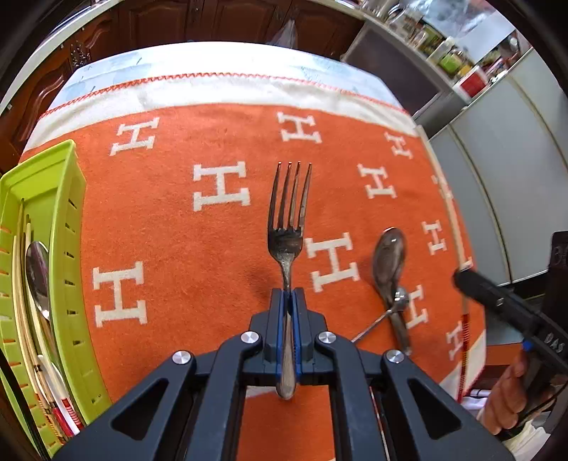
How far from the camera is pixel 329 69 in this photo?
31.2 cm

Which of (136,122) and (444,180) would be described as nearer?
(444,180)

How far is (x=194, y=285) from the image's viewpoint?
0.142 m

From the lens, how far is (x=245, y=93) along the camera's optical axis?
214 millimetres

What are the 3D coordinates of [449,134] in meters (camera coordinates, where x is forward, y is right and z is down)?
(0.502, 0.551, -0.352)

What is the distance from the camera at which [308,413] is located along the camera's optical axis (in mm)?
134

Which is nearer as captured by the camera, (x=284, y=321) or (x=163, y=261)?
(x=284, y=321)

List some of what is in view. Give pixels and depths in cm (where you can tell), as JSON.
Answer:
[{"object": "big spoon", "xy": [389, 259], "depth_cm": 16.7}, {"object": "fork", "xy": [288, 227]}, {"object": "green tray", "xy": [67, 248]}, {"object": "orange cloth", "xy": [177, 230], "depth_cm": 14.9}]

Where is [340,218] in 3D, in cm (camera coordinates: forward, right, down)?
(19.7, 5.4, -2.1)

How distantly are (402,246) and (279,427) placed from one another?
17.9 cm

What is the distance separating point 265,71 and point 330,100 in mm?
104

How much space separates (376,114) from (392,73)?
634mm

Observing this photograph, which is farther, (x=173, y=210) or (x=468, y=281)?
(x=173, y=210)

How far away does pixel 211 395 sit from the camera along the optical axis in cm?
4.8

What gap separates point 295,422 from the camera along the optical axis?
12.8 cm

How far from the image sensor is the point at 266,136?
20.0cm

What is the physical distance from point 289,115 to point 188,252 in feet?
0.604

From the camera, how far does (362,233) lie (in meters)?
0.200
